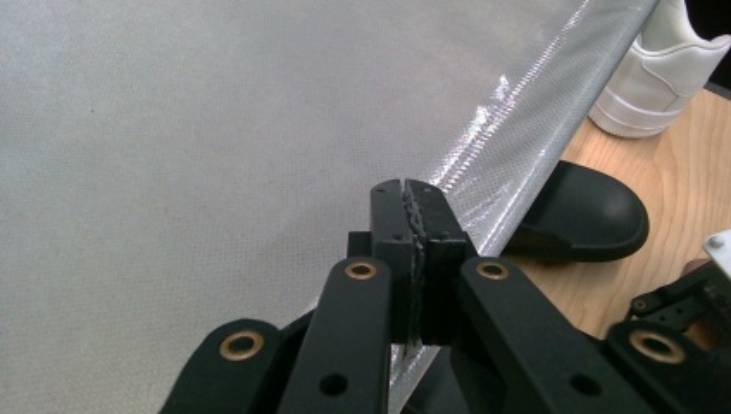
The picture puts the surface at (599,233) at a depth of 11.1 inches.
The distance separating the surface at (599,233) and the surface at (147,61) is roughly 12.4 inches.
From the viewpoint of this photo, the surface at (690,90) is 13.0 inches away.
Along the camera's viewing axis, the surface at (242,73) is 7.1 inches out.
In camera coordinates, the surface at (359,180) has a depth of 6.5 inches.
